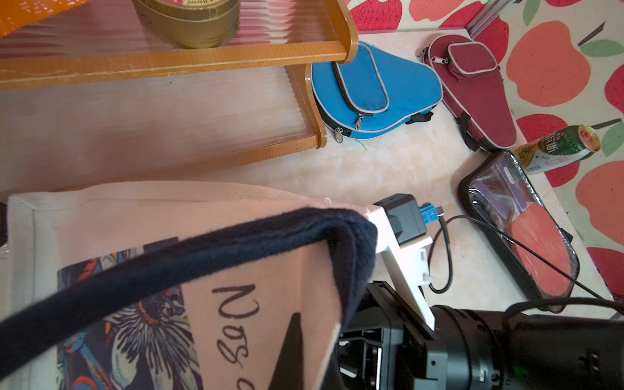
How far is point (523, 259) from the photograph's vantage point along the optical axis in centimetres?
44.0

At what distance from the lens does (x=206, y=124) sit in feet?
1.153

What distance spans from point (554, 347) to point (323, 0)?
0.366 meters

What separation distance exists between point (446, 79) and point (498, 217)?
0.924ft

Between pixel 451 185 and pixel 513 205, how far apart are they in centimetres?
11.5

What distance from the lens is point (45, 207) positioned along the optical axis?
21.2 cm

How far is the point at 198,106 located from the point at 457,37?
1.973 ft

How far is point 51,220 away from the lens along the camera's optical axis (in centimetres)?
20.4

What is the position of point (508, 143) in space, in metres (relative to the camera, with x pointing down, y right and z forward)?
(-0.101, 0.407, 0.504)

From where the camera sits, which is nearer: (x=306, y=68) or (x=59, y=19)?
(x=59, y=19)

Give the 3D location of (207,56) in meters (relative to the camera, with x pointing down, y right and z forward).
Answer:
(-0.122, -0.098, 0.212)

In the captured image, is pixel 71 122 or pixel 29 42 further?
pixel 71 122

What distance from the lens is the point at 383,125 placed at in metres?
0.420

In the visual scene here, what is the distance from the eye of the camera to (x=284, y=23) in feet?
0.847

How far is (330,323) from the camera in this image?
8.1 centimetres

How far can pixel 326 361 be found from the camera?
2.67 inches

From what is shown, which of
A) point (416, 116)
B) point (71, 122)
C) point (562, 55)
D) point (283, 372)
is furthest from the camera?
point (562, 55)

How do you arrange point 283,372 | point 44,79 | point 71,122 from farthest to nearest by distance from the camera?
1. point 71,122
2. point 44,79
3. point 283,372

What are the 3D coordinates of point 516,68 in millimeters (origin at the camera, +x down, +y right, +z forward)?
(-311, 533, 632)

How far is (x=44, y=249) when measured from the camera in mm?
193

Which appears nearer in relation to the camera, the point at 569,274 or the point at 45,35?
the point at 45,35

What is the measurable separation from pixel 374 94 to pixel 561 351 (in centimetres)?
37.0

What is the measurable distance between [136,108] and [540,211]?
74.3 centimetres
